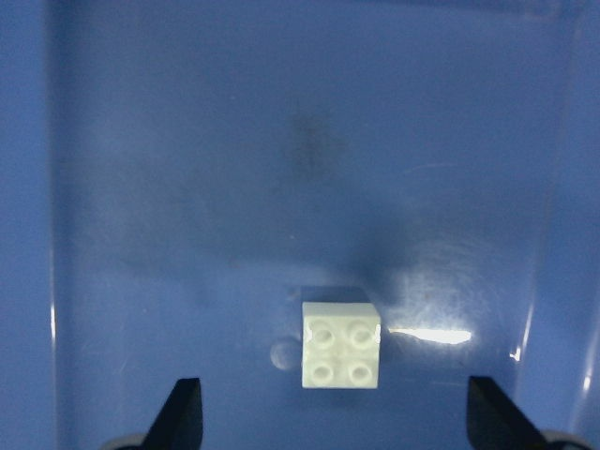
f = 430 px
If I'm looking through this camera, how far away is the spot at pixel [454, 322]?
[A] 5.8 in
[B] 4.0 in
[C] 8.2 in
C

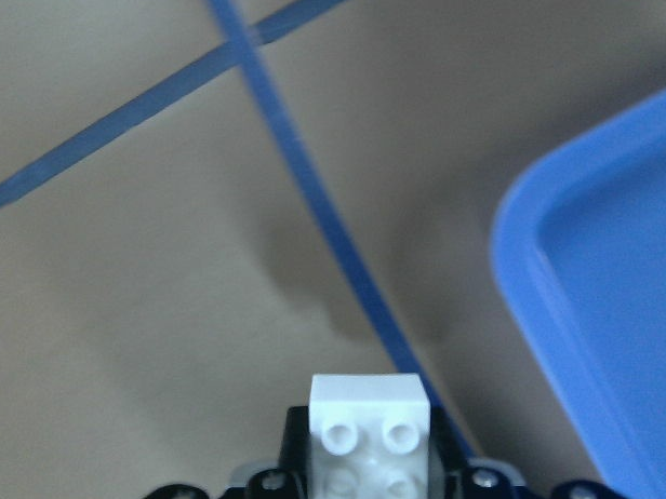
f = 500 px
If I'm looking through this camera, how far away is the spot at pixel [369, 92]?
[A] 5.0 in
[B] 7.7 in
B

